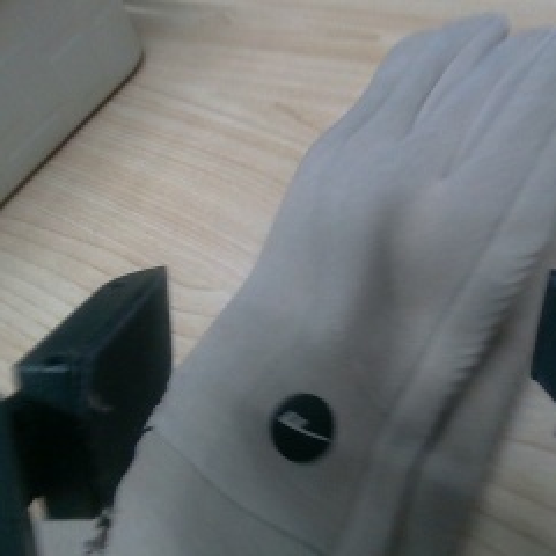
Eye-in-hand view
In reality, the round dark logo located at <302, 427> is 0.016 m wide.
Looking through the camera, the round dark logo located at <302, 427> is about 0.128 m away.
